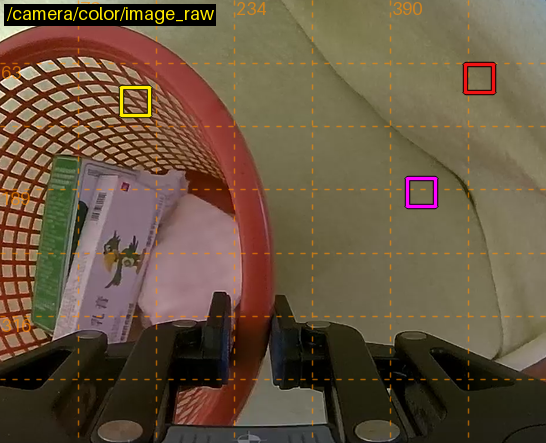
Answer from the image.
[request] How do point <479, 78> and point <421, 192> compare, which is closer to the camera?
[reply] Point <479, 78>
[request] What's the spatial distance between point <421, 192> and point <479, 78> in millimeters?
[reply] 96 millimetres
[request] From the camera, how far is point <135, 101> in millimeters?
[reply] 188 millimetres
